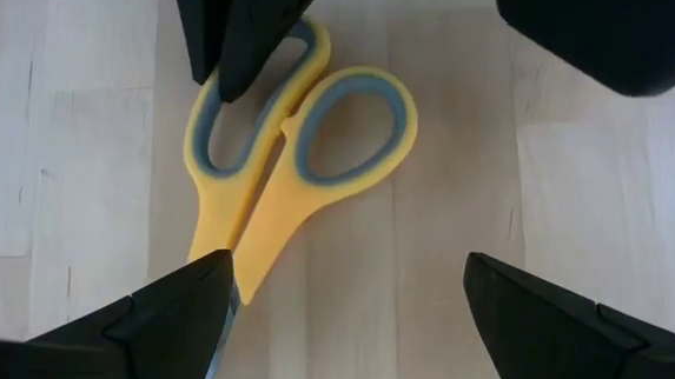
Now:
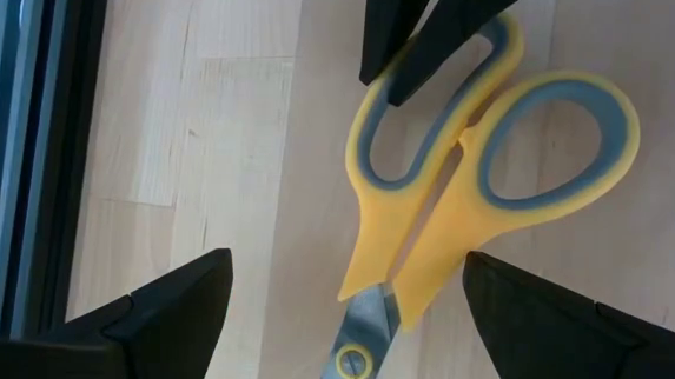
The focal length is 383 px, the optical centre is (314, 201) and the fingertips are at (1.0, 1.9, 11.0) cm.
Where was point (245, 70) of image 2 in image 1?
[101, 102]
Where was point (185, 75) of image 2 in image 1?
[32, 110]
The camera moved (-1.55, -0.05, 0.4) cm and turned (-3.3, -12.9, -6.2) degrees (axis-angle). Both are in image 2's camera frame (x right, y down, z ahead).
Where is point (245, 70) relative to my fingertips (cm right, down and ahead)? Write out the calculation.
Match in image 1: (101, 102)
Lens distortion: small
Without the rotation = (101, 102) rotated by (3.3, 12.9, 6.2) degrees = (212, 71)
Shift in x = 212 - 245 = -33 px
Pixels from centre = 212 - 314 = -102 px
Depth = (focal length · move right - pixels from centre · move ahead) / shift = (383 · (-1.55) - (-102) · 0.4) / (-33) = (-593.65 - (-40.8)) / (-33) = -552.85 / (-33) = 16.8 cm
Right of the camera = (x - centre x) · depth / focal length = (245 - 314) · 16.8 / 383 = -3.0 cm
Down from the camera = (y - centre y) · depth / focal length = (70 - 201) · 16.8 / 383 = -5.7 cm
Offset = (right, down, depth) - fingertips = (-3.0, -5.7, 16.8) - (1.0, 1.9, 11.0) = (-4.0, -7.6, 5.8) cm
Would closing now pinch that exact spot? no
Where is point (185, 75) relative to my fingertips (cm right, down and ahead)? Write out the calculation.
Match in image 1: (32, 110)
Lens distortion: small
Without the rotation = (32, 110) rotated by (3.3, 12.9, 6.2) degrees = (155, 76)
Shift in x = 155 - 185 = -30 px
Pixels from centre = 155 - 314 = -159 px
Depth = (focal length · move right - pixels from centre · move ahead) / shift = (383 · (-1.55) - (-159) · 0.4) / (-30) = (-593.65 - (-63.6)) / (-30) = -530.05 / (-30) = 17.7 cm
Right of the camera = (x - centre x) · depth / focal length = (185 - 314) · 17.7 / 383 = -6.0 cm
Down from the camera = (y - centre y) · depth / focal length = (75 - 201) · 17.7 / 383 = -5.8 cm
Offset = (right, down, depth) - fingertips = (-6.0, -5.8, 17.7) - (1.0, 1.9, 11.0) = (-7.0, -7.7, 6.7) cm
Would closing now pinch that exact spot? no
